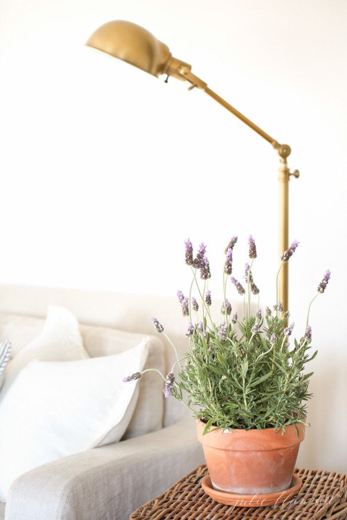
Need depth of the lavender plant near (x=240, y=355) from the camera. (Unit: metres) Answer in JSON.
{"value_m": 1.702}
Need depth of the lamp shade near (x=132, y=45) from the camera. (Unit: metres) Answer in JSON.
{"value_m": 1.947}
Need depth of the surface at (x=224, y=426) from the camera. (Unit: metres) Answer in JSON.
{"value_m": 1.700}
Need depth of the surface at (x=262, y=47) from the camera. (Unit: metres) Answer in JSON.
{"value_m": 2.384}
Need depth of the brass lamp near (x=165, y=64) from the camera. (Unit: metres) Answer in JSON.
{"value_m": 2.014}
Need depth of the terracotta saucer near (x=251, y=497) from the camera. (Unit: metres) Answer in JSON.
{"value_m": 1.702}
